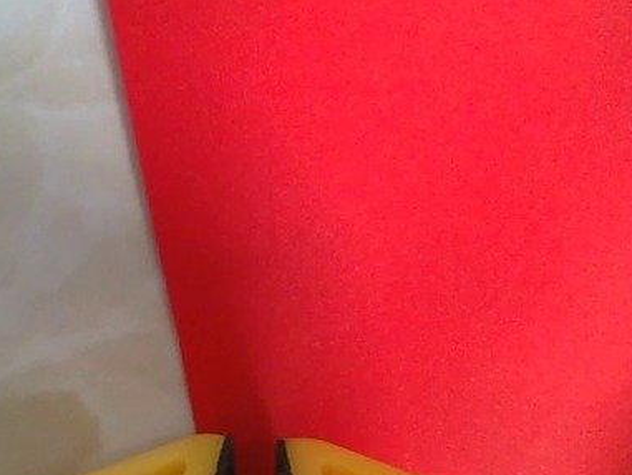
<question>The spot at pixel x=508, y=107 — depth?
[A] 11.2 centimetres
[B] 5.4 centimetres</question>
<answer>A</answer>
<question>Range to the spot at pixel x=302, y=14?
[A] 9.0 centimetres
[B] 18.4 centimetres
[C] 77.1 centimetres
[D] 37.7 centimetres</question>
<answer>A</answer>
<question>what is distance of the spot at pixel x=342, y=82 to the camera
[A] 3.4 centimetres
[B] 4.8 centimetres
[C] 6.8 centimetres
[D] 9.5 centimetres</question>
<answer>D</answer>
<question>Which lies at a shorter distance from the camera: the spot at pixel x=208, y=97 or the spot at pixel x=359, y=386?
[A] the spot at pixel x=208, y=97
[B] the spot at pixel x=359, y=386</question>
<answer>A</answer>
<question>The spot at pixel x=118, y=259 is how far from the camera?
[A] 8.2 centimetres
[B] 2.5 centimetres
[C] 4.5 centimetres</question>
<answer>A</answer>
